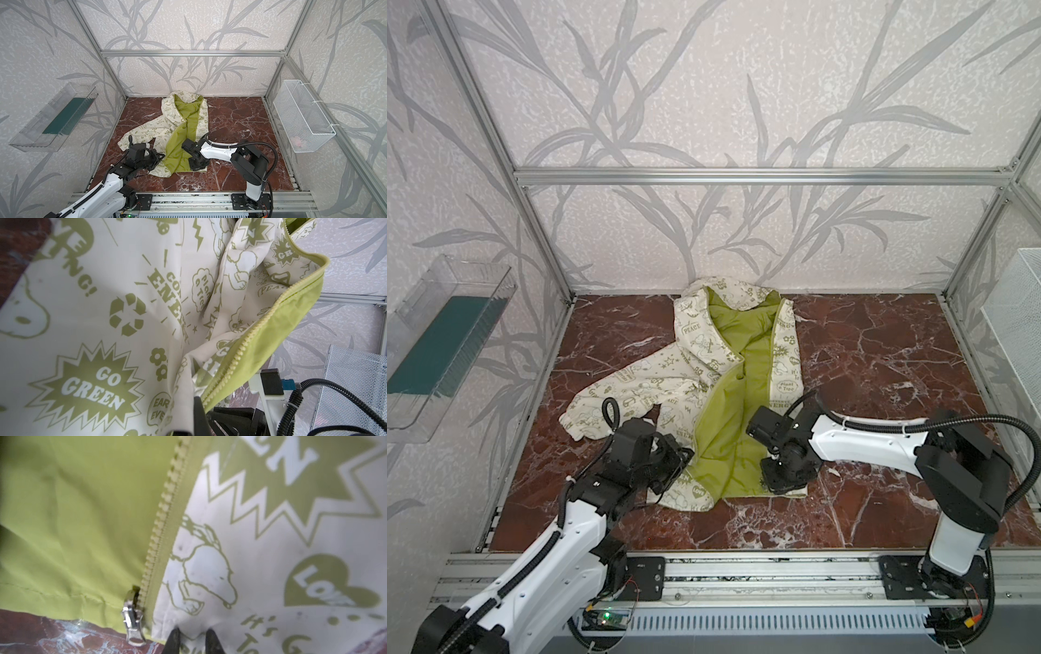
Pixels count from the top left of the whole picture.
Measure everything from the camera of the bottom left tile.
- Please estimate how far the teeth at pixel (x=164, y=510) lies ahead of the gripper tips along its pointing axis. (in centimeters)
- roughly 0.6 centimeters
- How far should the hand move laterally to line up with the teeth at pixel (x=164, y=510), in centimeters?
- left by 1.0 centimeters
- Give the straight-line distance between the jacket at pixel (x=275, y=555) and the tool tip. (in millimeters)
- roughly 65 millimeters
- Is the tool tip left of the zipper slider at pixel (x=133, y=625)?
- no
